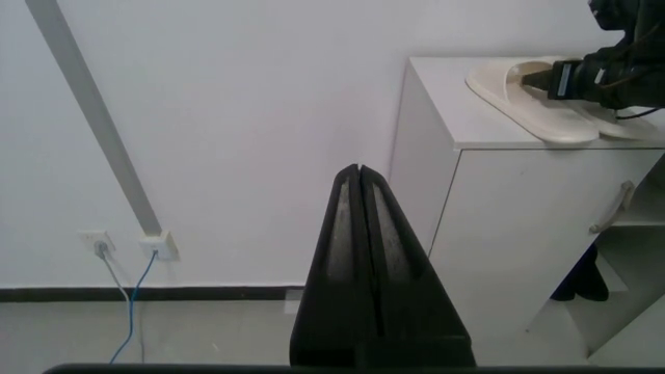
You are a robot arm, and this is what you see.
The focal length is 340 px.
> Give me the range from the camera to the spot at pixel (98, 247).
952 millimeters
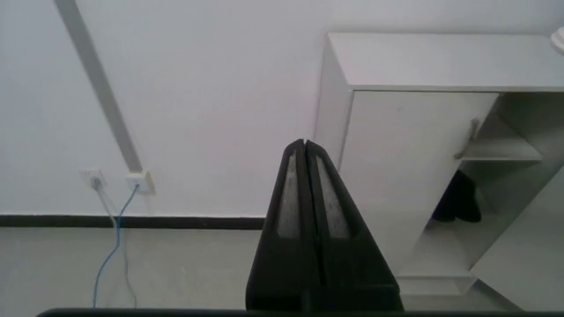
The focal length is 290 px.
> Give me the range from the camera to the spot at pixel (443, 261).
1001 millimeters
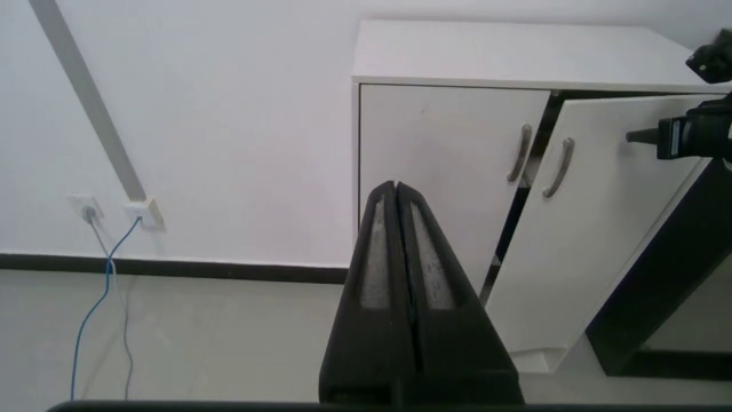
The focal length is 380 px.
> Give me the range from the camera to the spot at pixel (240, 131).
901 millimeters
